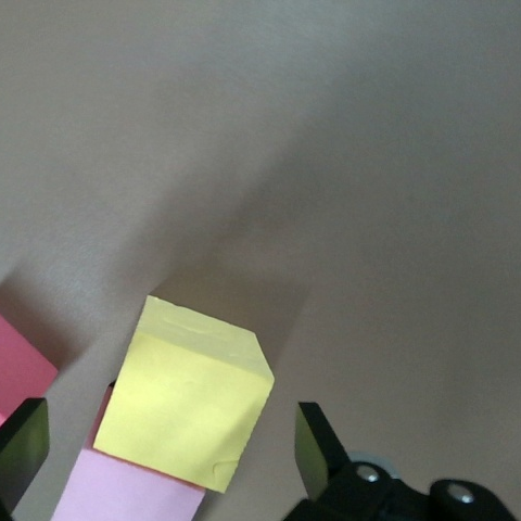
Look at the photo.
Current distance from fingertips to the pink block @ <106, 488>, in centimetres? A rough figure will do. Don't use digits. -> six centimetres
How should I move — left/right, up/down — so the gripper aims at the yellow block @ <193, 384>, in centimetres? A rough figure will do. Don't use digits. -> one centimetre to the right; one centimetre up
